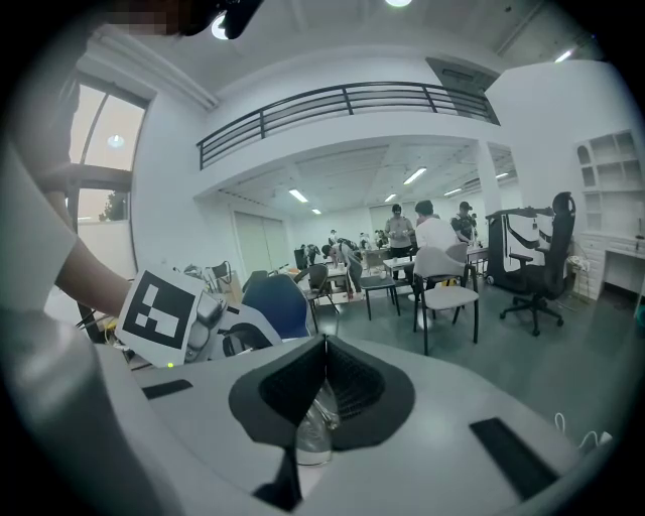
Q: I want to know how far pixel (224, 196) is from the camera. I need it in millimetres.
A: 3651 millimetres.
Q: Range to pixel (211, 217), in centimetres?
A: 322 centimetres.
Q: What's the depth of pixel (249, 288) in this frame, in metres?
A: 1.10 metres.
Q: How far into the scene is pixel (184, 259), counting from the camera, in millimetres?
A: 2474 millimetres.
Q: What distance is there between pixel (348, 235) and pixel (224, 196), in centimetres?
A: 529 centimetres.
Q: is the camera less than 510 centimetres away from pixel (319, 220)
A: No.
